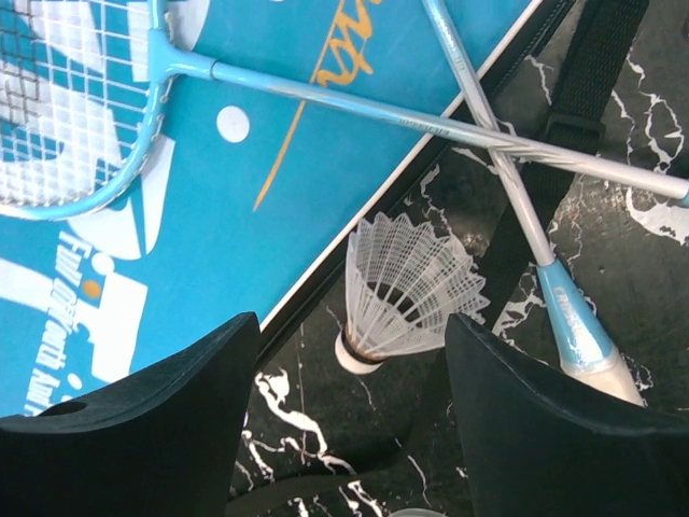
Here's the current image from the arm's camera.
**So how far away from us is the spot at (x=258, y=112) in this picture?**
20.6 centimeters

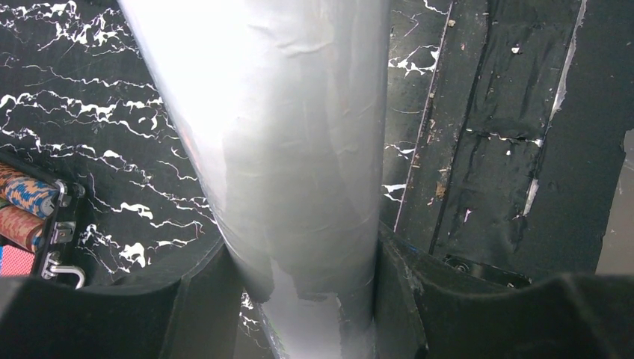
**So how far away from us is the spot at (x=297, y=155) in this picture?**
6.9 centimeters

